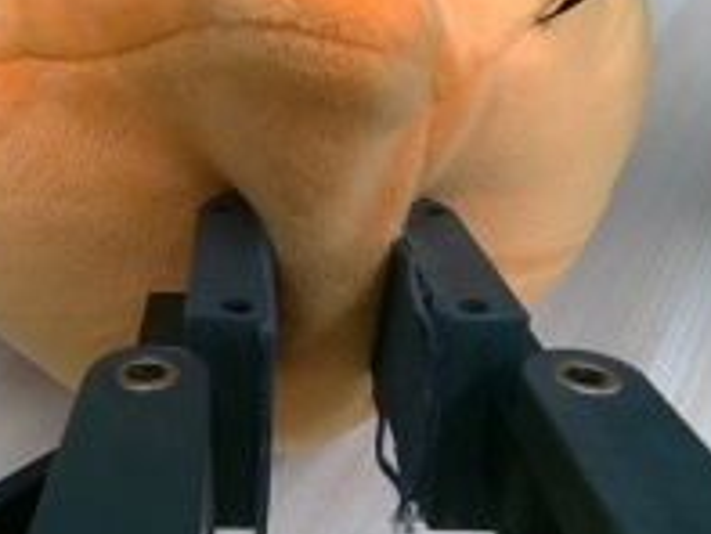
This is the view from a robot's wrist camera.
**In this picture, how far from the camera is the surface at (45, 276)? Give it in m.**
0.104 m

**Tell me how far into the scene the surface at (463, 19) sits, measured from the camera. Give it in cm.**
9.2 cm

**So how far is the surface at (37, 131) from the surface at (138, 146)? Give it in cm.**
1.4 cm

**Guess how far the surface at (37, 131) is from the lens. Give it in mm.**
96 mm

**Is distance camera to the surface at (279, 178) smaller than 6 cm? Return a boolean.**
false

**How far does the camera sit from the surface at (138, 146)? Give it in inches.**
3.8 in

